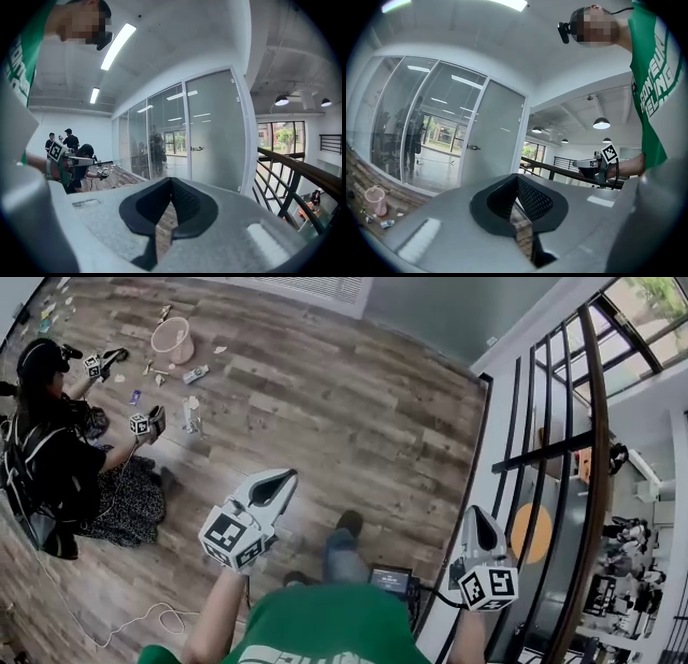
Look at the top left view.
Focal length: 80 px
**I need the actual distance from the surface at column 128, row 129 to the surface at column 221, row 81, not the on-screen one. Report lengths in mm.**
The distance is about 2618 millimeters.

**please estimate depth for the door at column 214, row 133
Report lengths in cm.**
It's about 110.6 centimeters away.

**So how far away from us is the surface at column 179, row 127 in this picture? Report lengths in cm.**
The surface at column 179, row 127 sits about 140.5 centimeters away.

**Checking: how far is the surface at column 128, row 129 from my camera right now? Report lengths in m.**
Estimated at 2.321 meters.

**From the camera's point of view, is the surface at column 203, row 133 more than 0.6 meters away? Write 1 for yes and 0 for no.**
1

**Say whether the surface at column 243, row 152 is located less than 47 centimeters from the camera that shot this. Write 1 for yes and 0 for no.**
0

